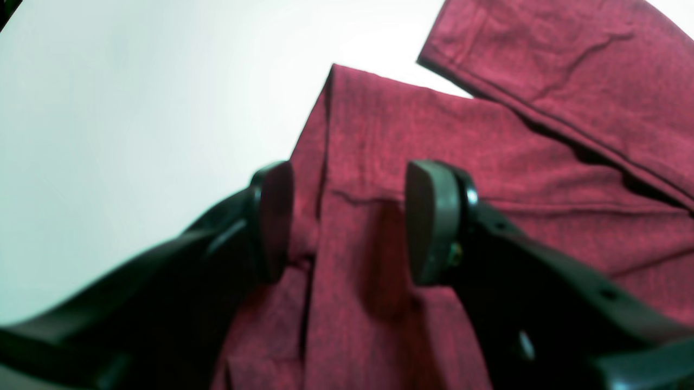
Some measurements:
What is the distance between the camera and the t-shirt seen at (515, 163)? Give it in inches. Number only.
5.6
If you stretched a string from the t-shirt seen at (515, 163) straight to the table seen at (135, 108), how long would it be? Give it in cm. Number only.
19.2
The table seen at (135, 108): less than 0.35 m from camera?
yes
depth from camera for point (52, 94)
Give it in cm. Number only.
15.1
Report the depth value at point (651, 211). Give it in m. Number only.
0.137
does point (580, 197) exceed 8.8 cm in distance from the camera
yes
